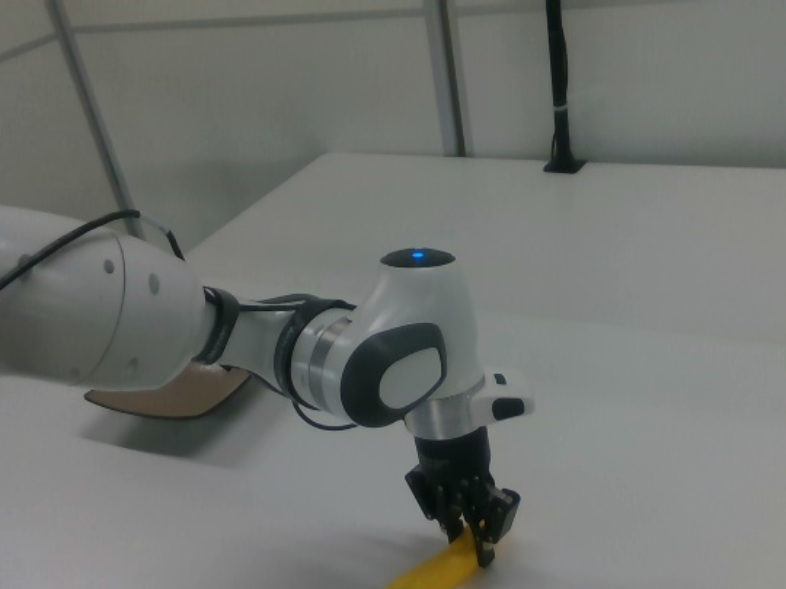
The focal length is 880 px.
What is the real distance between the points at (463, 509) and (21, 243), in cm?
52.4
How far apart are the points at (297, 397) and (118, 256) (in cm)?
26.6
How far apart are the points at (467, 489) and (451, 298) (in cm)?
21.7
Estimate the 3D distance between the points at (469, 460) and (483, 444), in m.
0.02
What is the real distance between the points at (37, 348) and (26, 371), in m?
0.03
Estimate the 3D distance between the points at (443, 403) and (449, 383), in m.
0.02
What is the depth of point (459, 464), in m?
0.87
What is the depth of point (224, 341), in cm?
76.2
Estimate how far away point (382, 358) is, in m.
0.74
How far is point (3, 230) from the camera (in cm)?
52.4
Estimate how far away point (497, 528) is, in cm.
90.0
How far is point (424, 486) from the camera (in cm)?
95.6
